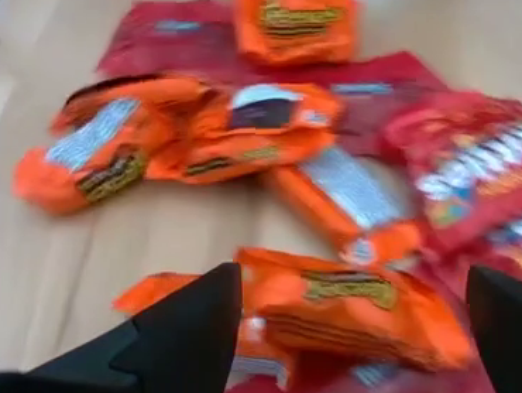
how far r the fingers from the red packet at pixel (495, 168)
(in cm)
About 8.0 centimeters.
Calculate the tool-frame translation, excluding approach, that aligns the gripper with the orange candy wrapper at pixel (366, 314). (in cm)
Right by 0.5 centimeters, down by 2.4 centimeters.
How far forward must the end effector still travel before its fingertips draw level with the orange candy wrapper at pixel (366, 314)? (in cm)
About 2.0 centimeters.
